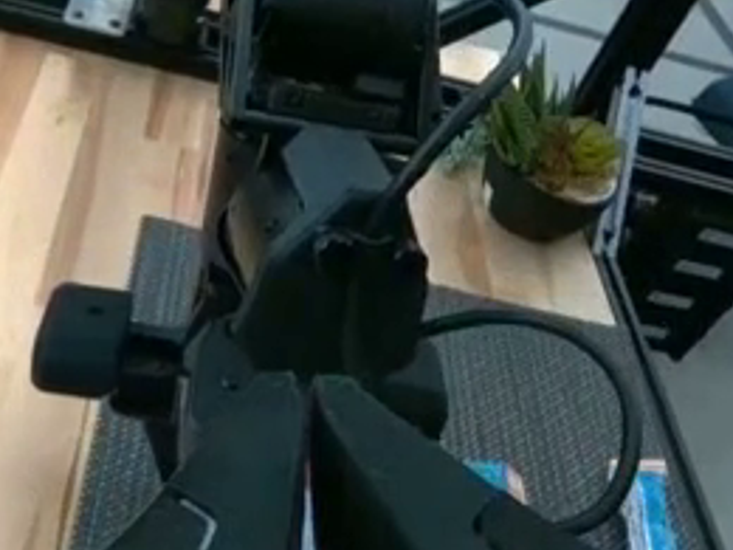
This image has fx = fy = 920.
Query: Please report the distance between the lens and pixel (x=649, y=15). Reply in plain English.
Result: Seen from the camera, pixel (x=649, y=15) lies at a depth of 29.1 inches.
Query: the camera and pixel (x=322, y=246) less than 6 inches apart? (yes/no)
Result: no
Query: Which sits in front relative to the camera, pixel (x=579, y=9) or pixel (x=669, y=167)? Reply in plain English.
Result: Between pixel (x=579, y=9) and pixel (x=669, y=167), the one that comes first in depth is pixel (x=669, y=167).
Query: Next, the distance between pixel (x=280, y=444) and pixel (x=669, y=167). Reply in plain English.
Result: Taking depth into account, pixel (x=280, y=444) and pixel (x=669, y=167) are 32.6 inches apart.
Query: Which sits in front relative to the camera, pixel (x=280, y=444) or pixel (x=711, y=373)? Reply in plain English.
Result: In the depth comparison of pixel (x=280, y=444) and pixel (x=711, y=373), the closer one is pixel (x=280, y=444).
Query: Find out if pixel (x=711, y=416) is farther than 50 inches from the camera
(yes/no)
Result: yes
